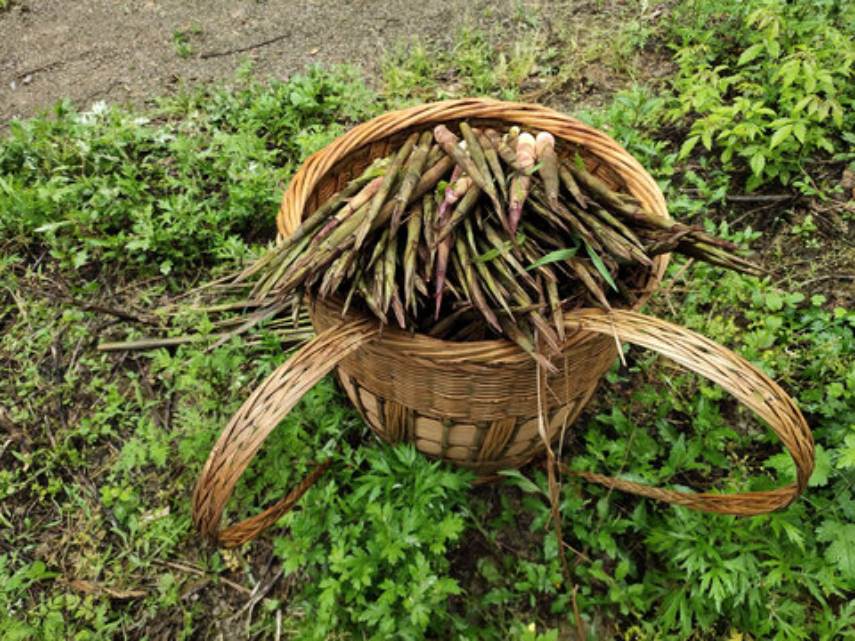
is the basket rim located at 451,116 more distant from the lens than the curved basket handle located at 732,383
yes

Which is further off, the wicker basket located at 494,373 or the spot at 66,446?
spot at 66,446

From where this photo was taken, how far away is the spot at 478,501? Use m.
1.039

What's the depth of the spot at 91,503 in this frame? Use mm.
1085

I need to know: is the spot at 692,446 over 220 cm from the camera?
no

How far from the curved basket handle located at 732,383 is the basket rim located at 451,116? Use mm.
482

